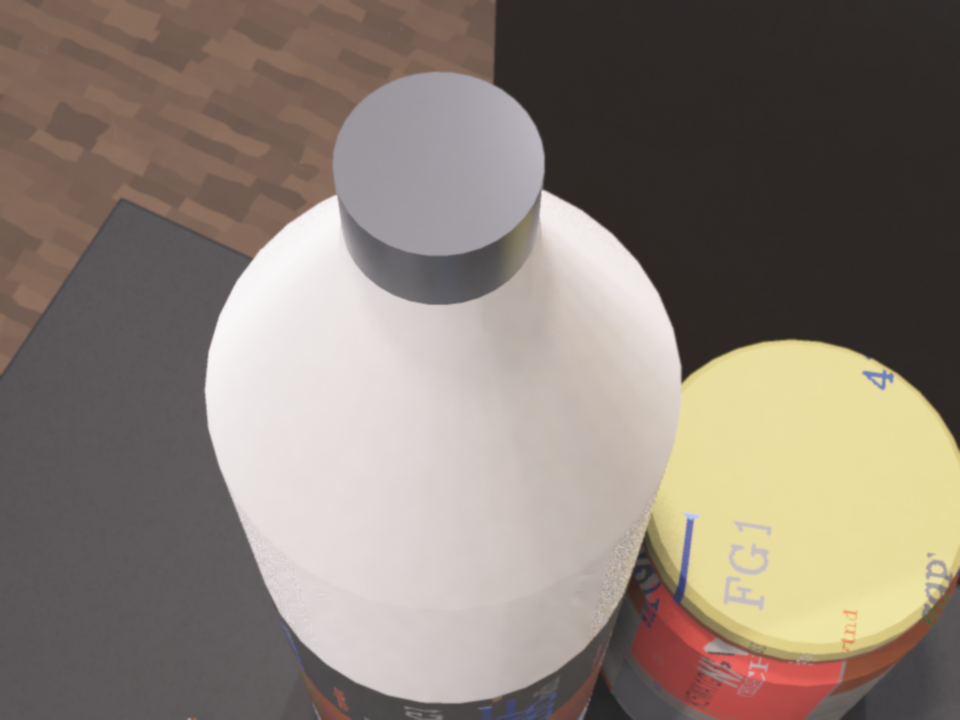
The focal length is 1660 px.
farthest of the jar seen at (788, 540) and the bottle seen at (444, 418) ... The jar.
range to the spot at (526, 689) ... 36.4 cm.
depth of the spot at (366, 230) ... 23.1 cm.
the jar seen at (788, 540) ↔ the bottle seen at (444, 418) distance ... 16.2 cm.
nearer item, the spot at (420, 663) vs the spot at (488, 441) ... The spot at (488, 441).
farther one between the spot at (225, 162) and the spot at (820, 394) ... The spot at (225, 162).
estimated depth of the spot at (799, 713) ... 43.7 cm.
